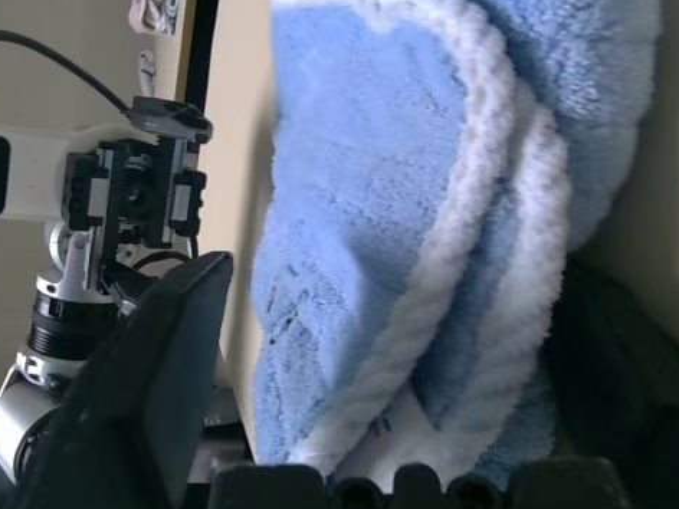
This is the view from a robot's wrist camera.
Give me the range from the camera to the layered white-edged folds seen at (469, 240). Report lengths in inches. about 4.2 in
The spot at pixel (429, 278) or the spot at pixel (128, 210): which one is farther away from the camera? the spot at pixel (128, 210)
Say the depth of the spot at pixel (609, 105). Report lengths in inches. about 4.0 in
